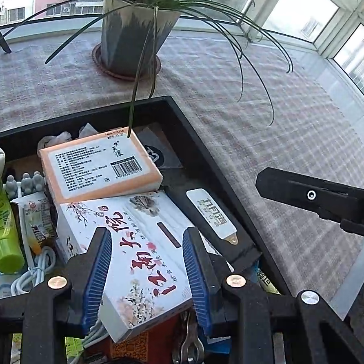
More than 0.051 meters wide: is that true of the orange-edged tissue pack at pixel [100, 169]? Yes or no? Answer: Yes.
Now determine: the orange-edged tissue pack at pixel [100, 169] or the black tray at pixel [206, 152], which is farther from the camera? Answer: The black tray.
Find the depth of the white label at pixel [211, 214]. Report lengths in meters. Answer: 0.264 meters.
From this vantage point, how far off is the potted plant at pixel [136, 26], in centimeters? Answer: 32.5 centimeters.
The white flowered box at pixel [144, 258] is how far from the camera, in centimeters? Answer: 18.4 centimeters.
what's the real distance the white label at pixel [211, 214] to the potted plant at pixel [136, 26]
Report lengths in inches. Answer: 10.9 inches.
